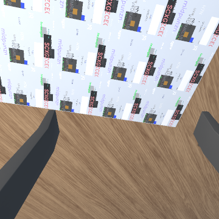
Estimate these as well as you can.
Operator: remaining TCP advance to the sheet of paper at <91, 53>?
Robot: approx. 11.2 cm
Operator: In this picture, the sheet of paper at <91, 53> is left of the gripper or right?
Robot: left
